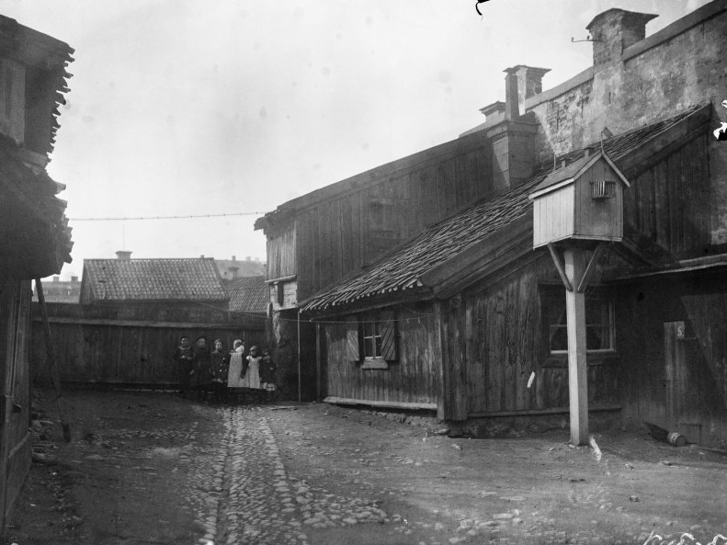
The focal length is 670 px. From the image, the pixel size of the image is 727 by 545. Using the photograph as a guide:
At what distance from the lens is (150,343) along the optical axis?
62.2ft

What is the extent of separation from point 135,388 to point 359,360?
726cm

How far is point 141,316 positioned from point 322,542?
572 inches

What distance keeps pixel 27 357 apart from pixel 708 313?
9.75 meters

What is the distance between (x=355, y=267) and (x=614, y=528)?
12.6 m

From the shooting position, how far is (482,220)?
1482 centimetres

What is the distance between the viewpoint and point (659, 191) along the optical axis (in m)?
12.8

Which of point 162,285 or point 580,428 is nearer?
point 580,428

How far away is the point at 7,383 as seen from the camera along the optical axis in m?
5.93

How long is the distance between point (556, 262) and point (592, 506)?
171 inches

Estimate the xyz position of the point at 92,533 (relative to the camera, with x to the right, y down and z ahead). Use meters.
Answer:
(-2.31, 2.22, 5.74)

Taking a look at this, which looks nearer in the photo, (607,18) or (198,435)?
(198,435)

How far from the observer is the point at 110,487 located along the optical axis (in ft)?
23.8

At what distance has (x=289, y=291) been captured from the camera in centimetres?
1861

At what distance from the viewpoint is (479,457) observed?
9723 mm

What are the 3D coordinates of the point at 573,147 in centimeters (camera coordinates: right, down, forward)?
(521, -311, 1675)

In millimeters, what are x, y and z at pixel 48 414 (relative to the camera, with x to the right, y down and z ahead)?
(-5544, 2505, 11863)

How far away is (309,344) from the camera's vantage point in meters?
18.4

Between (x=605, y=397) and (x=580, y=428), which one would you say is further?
(x=605, y=397)

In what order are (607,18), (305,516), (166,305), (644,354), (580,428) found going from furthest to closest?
(166,305)
(607,18)
(644,354)
(580,428)
(305,516)

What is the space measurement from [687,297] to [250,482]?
7.51 m

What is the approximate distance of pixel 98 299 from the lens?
105 feet

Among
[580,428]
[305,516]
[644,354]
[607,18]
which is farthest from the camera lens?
[607,18]
